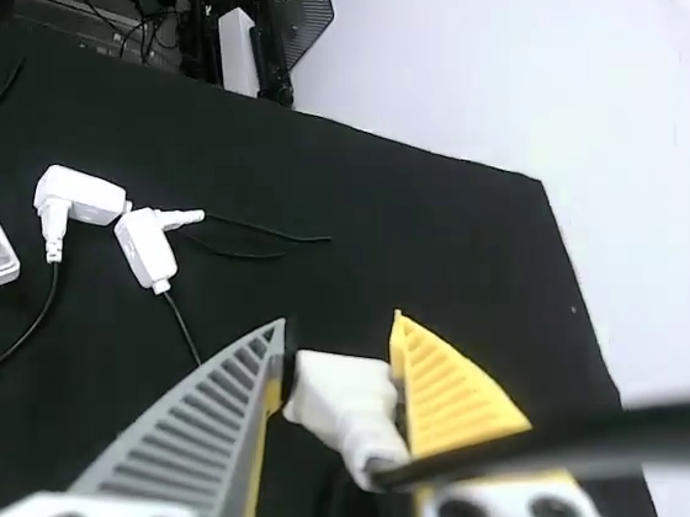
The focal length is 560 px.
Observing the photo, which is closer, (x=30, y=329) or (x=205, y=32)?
(x=30, y=329)

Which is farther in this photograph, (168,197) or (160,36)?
(160,36)

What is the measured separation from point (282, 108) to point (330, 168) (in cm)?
7.3

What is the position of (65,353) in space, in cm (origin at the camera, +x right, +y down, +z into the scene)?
(-17.1, 5.8, 34.5)

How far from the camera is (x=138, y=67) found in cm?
45.6

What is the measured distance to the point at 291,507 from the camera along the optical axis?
38.9 centimetres

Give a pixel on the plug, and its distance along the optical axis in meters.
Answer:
(340, 405), 0.106 meters

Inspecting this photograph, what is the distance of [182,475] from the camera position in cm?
8.3

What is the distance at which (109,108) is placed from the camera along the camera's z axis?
426 mm

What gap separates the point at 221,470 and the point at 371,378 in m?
0.040

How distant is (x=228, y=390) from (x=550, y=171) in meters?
0.783

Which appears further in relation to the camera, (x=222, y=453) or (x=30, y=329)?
(x=30, y=329)

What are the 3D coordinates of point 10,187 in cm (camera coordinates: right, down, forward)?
(-21.8, -4.6, 36.2)

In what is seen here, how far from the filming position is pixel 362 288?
0.503 m

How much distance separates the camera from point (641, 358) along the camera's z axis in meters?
0.691

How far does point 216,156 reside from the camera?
46.6 cm

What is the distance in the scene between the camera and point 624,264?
2.336 feet

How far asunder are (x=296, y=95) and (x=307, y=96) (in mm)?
48
